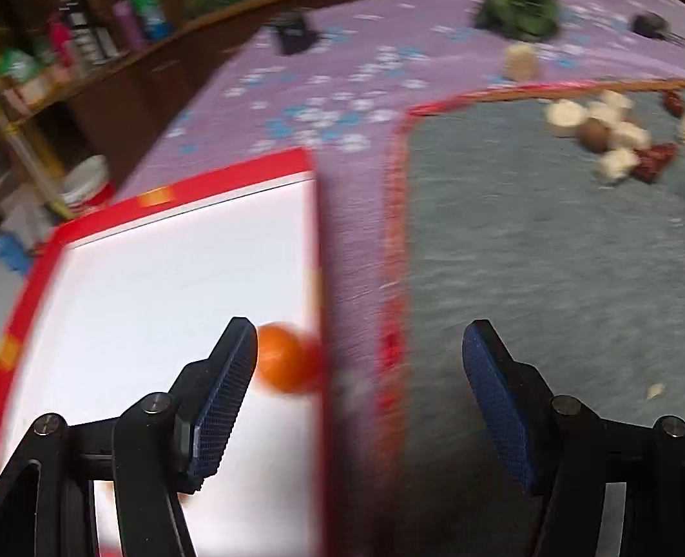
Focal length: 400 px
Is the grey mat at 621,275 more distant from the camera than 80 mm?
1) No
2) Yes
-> 2)
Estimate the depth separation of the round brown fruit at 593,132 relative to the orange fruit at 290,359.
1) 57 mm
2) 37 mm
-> 1)
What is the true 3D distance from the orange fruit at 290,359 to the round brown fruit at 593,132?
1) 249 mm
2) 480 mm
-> 1)
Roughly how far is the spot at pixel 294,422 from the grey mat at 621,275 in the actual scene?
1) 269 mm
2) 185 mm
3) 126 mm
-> 2)
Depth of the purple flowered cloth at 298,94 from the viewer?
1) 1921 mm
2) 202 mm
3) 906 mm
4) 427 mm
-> 4)
